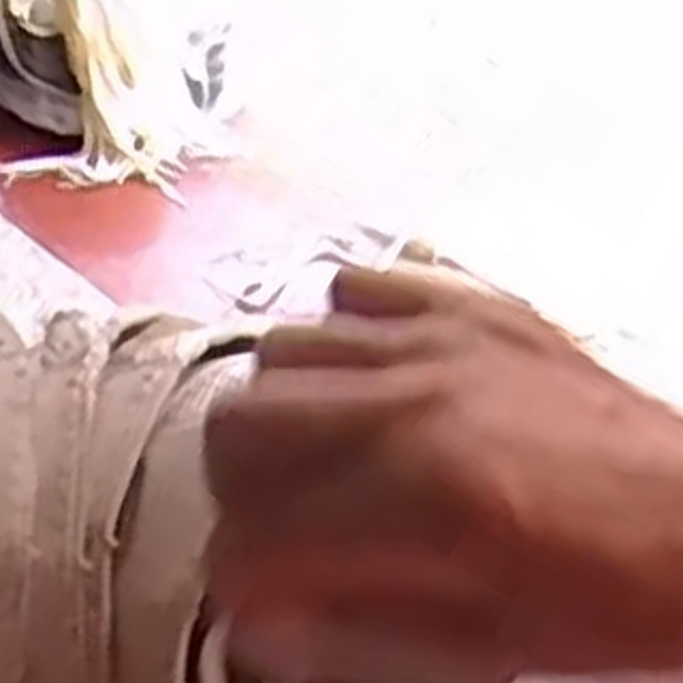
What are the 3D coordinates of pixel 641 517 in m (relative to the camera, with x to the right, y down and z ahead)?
(0.060, 0.035, 0.302)

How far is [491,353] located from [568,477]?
1.36 inches

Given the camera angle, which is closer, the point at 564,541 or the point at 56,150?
the point at 564,541

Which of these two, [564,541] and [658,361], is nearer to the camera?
[564,541]

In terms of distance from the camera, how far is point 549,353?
330 mm

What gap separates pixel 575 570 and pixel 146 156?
140.0 cm

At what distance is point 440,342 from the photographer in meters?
0.325

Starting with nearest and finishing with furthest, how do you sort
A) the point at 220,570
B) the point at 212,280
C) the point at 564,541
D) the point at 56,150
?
1. the point at 564,541
2. the point at 220,570
3. the point at 212,280
4. the point at 56,150

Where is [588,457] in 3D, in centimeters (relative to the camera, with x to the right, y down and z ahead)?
(5.0, 2.3, 30.6)

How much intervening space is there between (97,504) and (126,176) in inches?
50.46

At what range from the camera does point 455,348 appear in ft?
1.057

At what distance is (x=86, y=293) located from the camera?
147.3 cm

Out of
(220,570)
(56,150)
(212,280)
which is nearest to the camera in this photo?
(220,570)

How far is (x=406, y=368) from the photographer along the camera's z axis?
0.318 metres

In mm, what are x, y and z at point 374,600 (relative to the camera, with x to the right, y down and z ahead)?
(7, 55, 323)

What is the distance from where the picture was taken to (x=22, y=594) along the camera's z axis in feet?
1.166

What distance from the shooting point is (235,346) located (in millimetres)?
424

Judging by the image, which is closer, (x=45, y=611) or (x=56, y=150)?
(x=45, y=611)

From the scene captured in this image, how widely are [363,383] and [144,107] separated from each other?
1.403 m

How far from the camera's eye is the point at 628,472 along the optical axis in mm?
309

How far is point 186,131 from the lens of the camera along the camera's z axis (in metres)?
1.711

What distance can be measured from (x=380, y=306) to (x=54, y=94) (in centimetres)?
137.6

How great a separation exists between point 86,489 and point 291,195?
1.255 metres
